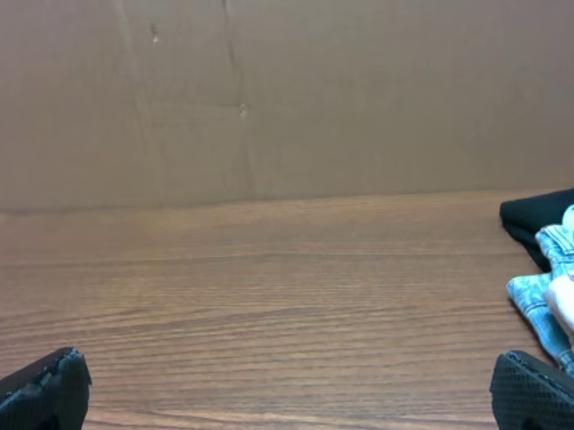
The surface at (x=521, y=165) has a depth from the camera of 590 mm.
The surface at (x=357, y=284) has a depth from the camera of 433 mm.
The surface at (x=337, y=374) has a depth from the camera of 330 mm.
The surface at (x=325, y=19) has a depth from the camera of 537 mm.
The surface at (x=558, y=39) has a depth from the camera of 522 mm.
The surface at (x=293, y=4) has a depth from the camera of 533 mm.
